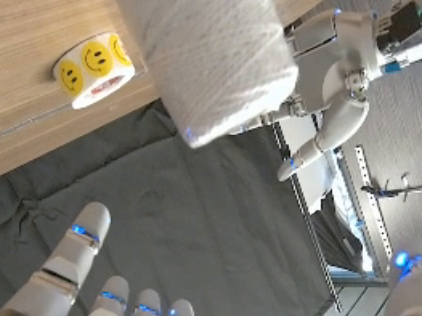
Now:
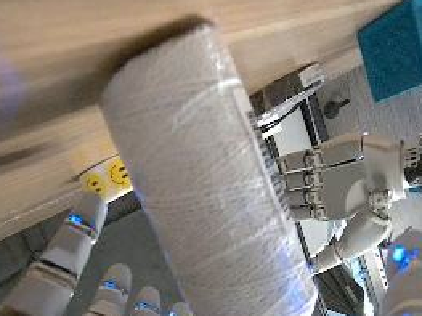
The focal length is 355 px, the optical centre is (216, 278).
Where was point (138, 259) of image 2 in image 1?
[130, 204]
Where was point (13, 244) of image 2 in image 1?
out of view
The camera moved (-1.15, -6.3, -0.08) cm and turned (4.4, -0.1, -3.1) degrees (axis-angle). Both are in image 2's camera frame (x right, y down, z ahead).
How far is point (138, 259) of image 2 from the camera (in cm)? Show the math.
Match in image 1: (130, 204)
Lens distortion: small, but non-square pixels can throw off triangulation
Depth by eye ≈ 87.8 cm
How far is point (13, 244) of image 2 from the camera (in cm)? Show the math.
Match in image 1: out of view, so can't triangulate
Depth by eye ≈ 70.7 cm
